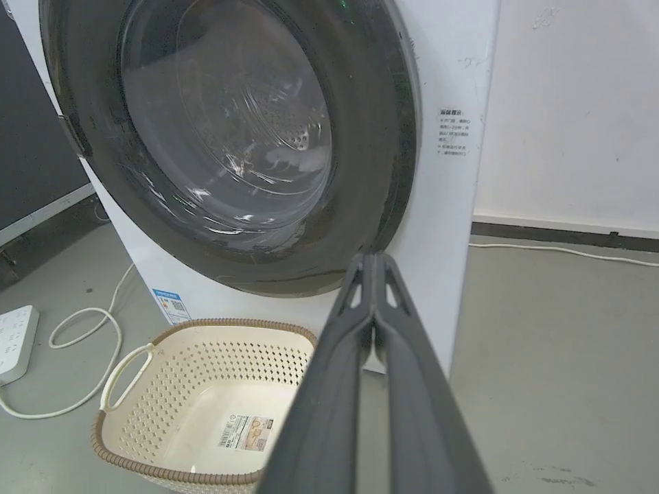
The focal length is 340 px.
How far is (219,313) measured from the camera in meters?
0.686

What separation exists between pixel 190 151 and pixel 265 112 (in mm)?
153

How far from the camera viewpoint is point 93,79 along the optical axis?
44.5cm

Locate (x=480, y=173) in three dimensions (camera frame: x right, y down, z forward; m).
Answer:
(0.402, -0.199, 0.863)

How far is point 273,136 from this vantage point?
452mm

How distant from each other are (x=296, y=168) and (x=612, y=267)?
2.784ft

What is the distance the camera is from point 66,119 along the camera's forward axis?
477 millimetres

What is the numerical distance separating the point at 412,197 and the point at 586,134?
642 millimetres

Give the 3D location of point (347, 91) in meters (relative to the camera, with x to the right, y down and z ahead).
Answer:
(0.016, -0.144, 0.307)

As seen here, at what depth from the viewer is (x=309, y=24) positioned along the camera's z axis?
0.294 m

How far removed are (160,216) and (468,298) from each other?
0.656 m

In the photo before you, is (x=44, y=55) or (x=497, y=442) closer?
(x=44, y=55)

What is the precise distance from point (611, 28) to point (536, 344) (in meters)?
0.667

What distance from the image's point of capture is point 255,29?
0.374 meters

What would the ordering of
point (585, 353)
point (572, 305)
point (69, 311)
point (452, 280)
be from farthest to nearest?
1. point (69, 311)
2. point (572, 305)
3. point (585, 353)
4. point (452, 280)

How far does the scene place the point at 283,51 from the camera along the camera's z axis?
0.375 m

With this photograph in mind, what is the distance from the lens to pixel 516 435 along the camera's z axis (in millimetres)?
518

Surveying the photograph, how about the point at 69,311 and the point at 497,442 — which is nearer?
the point at 497,442

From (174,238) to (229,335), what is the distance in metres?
0.197

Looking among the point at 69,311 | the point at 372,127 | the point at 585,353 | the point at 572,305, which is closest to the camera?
the point at 372,127

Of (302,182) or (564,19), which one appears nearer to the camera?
(302,182)

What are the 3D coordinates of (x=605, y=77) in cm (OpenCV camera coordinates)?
(59.5, -36.8, 64.8)

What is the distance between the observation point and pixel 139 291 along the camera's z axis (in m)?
0.965
